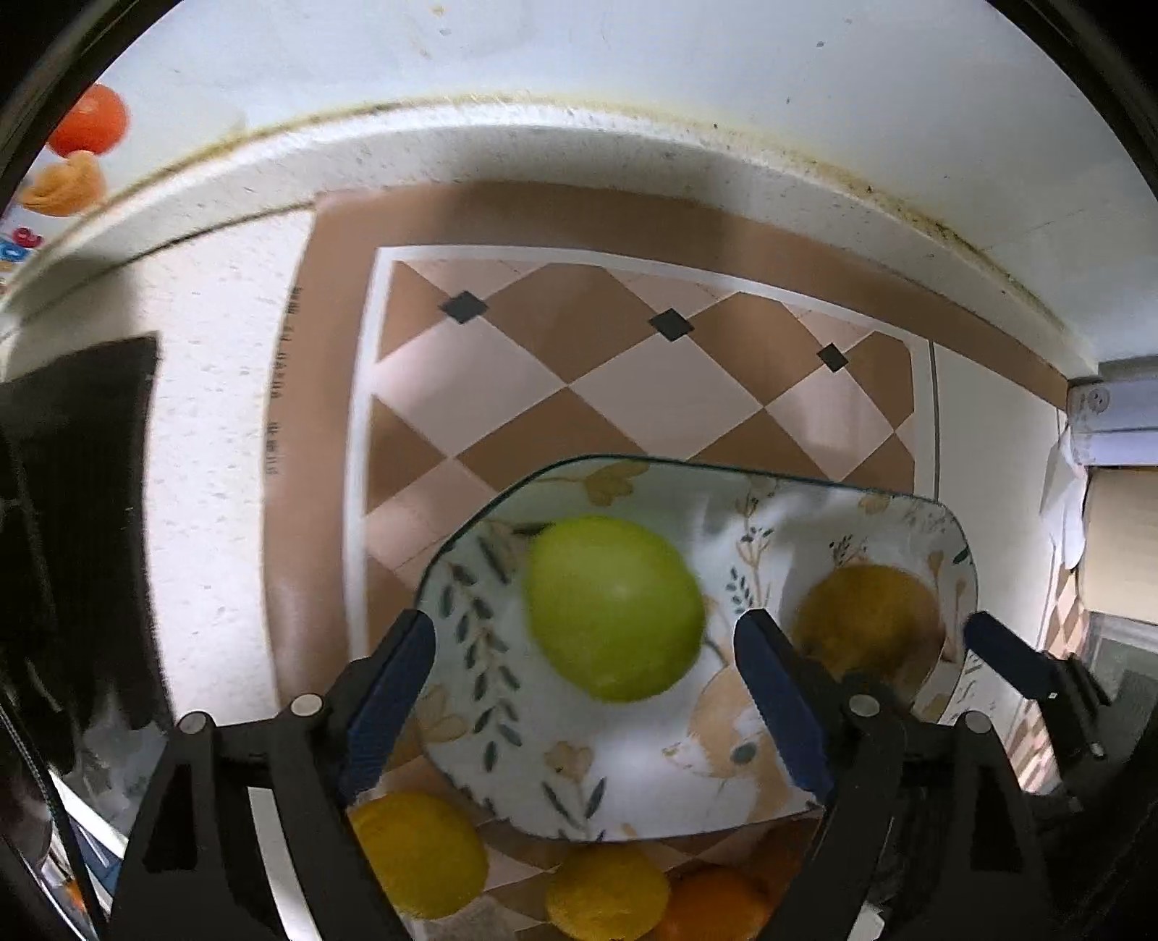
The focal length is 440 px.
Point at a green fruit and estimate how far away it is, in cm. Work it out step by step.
Pixel: (614, 609)
Endpoints: (527, 609), (703, 609)
Size in pixels = 703 − 527 = 176 px
Real size ≈ 5.1 cm
Distance = focal length × real size ÷ size in pixels = 440 × 5.1 ÷ 176 = 12.8 cm
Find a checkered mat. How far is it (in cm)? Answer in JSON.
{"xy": [580, 377], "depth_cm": 16.5}
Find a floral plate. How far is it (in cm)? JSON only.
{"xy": [500, 753], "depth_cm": 15.0}
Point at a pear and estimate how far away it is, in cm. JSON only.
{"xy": [869, 619], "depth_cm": 12.3}
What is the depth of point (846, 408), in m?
0.180
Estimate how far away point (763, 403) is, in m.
0.174
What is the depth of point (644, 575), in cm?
11.9
